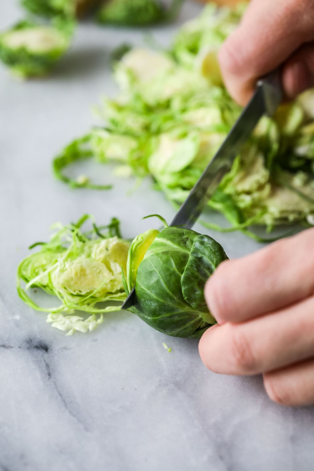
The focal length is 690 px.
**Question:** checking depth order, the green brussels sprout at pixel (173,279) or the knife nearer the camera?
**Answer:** green brussels sprout

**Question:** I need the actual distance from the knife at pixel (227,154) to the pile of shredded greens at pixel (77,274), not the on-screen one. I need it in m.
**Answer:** 0.077

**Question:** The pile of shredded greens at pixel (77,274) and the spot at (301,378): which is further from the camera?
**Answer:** pile of shredded greens at pixel (77,274)

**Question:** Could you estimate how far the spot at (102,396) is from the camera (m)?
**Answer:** 0.219

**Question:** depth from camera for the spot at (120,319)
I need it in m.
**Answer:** 0.241

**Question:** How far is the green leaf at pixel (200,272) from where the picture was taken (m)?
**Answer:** 0.211

